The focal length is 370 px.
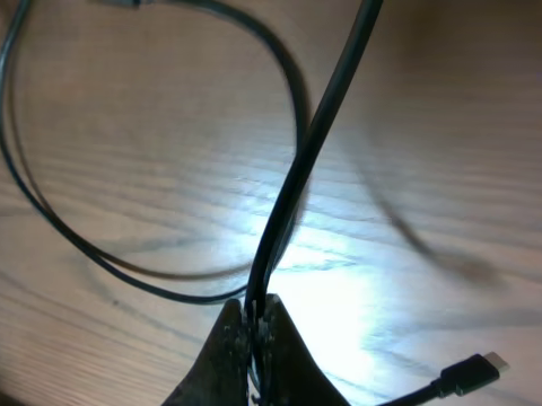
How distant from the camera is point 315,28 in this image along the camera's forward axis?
159mm

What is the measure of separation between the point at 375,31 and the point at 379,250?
3.87 inches

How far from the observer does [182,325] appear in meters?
0.225

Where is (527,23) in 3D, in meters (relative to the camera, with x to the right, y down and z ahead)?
(0.094, -0.066, 0.141)

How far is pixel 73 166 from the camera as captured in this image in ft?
0.694

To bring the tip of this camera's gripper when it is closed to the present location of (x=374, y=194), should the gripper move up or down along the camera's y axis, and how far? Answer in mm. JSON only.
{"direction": "up", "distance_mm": 38}

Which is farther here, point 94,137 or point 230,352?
point 94,137

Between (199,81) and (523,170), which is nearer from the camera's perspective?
(523,170)

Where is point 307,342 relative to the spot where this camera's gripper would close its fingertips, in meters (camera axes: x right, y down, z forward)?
(0.027, 0.043, 0.111)

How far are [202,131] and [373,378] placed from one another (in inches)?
6.29

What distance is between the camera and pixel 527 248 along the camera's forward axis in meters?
0.164

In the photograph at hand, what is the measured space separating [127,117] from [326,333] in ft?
0.523

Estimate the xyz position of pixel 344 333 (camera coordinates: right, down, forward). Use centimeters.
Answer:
(3.9, 6.9, 19.8)

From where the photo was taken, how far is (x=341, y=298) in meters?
0.192

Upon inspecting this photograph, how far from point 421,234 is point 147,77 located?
154 millimetres

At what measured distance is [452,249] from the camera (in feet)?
0.564

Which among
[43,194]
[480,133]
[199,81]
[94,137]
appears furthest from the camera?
[43,194]

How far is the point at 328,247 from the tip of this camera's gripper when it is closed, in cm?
9.9

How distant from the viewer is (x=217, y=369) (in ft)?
0.202

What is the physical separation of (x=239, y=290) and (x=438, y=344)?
0.342 ft

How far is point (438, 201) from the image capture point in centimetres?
16.7

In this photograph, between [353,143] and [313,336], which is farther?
[313,336]

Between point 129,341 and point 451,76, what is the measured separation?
24.0 cm

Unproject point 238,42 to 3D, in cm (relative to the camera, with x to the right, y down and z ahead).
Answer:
(-1.5, -7.4, 16.8)

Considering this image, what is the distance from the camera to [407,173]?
16.7 cm

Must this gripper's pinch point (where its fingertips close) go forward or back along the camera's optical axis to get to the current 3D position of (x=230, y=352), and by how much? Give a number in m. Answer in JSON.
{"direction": "back", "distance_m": 0.029}

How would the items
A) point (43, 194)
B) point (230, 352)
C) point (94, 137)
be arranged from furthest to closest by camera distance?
point (43, 194)
point (94, 137)
point (230, 352)
